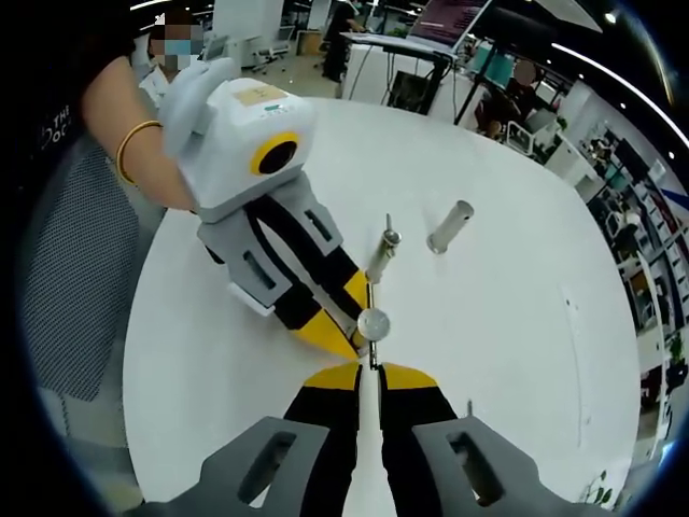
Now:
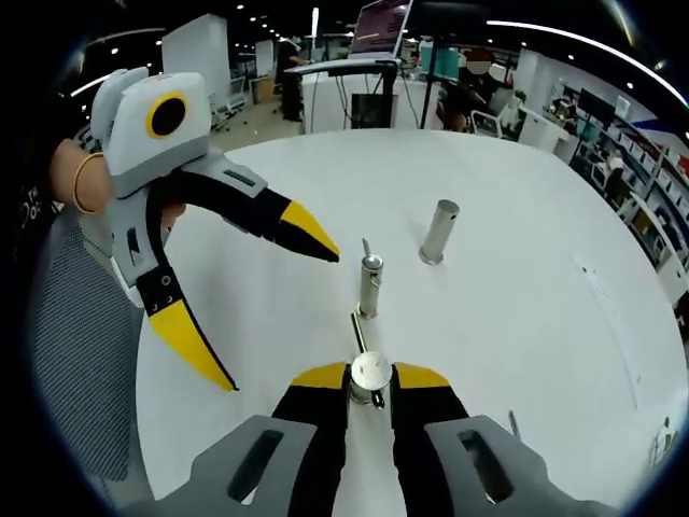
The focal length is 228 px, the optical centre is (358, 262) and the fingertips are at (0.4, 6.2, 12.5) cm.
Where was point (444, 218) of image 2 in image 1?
[458, 217]
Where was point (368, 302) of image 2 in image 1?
[376, 269]
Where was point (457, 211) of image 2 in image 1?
[471, 214]
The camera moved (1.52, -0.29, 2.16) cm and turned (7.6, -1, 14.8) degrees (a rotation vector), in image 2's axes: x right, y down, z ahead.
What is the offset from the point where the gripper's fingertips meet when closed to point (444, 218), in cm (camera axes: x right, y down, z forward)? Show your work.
Match in image 1: (458, 217)
Lens distortion: small
Corrected for the turn = (458, 217) rotated by (-7.6, 1, -14.8) degrees = (449, 223)
Shift in x = 449 − 444 = 5 px, too small to triangulate
Depth ≈ 17.8 cm
Right of the camera ≈ 7.1 cm
Down from the camera ≈ -3.6 cm
Offset = (right, down, depth) − fingertips = (7.1, -3.6, 17.8) − (0.4, 6.2, 12.5) = (6.7, -9.8, 5.3) cm
Would the fingertips close on that exact spot? no
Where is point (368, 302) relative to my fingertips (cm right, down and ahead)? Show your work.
Match in image 1: (376, 269)
Lens distortion: small
Corrected for the turn = (376, 269) rotated by (-7.6, 1, -14.8) degrees = (385, 294)
Shift in x = 385 − 368 = 17 px
Pixels from centre = 385 − 358 = 27 px
Depth = (focal length × move right − pixels from centre × move ahead) / shift = (228 × 1.52 − 27 × 2.16) / 17 = (346.56 − 58.32) / 17 = 288.24 / 17 = 17.0 cm
Right of the camera = (x − centre x) × depth / focal length = (368 − 358) × 17.0 / 228 = 0.7 cm
Down from the camera = (y − centre y) × depth / focal length = (302 − 262) × 17.0 / 228 = 3.0 cm
Offset = (right, down, depth) − fingertips = (0.7, 3.0, 17.0) − (0.4, 6.2, 12.5) = (0.3, -3.2, 4.5) cm
Would the fingertips close on that exact spot? no
